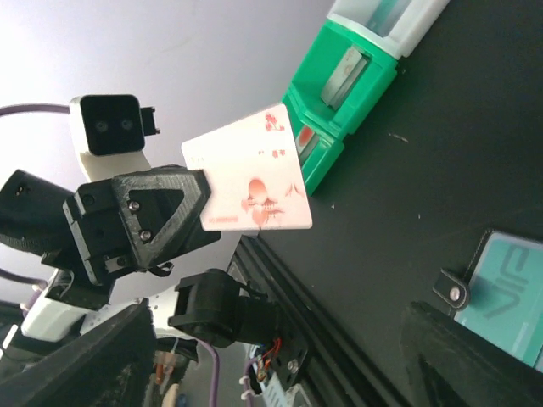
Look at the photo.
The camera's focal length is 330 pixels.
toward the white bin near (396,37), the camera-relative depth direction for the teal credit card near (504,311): farther
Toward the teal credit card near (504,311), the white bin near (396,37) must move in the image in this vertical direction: down.
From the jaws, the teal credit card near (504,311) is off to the right as seen in the photo.
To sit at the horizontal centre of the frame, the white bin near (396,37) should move left.
